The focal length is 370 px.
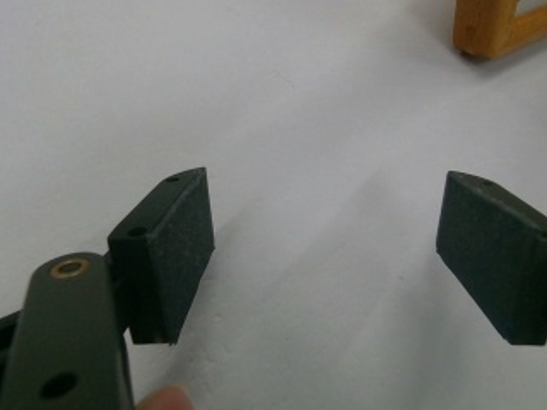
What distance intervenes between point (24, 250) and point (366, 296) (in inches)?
4.06

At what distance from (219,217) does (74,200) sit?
0.152ft

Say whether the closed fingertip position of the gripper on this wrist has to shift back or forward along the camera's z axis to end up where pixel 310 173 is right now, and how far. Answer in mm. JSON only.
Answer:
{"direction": "forward", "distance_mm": 24}

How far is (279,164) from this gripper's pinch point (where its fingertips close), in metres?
0.03

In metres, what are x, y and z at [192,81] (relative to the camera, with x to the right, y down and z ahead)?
(-0.032, -0.049, 0.148)

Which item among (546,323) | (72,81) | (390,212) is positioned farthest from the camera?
(72,81)

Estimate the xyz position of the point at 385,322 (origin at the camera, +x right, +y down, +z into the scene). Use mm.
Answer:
(33, 35, 108)

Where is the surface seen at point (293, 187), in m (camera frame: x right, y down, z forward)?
(0.007, -0.006, 0.128)

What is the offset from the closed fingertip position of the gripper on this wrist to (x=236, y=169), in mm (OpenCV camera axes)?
(-25, -8, 24)

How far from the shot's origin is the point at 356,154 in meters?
0.14

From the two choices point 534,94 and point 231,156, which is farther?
point 534,94

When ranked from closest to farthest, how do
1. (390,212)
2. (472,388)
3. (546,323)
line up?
(546,323) < (472,388) < (390,212)

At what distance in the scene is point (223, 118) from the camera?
141 millimetres

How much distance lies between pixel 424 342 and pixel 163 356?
0.07 m

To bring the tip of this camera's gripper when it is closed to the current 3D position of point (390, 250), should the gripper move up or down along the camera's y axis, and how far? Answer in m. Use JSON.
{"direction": "down", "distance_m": 0.019}

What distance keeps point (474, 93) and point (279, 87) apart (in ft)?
0.27

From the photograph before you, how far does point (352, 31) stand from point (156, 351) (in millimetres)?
151

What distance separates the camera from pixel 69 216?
121mm

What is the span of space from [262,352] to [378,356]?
0.03 metres

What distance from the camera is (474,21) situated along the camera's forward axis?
0.481 feet

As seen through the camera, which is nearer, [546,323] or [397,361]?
[546,323]

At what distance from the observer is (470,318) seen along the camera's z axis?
0.11 meters

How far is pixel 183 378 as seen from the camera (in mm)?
100

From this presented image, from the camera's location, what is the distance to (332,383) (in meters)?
0.10

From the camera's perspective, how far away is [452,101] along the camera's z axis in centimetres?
15.0

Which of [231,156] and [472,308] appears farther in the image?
[231,156]

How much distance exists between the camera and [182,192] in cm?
8.4
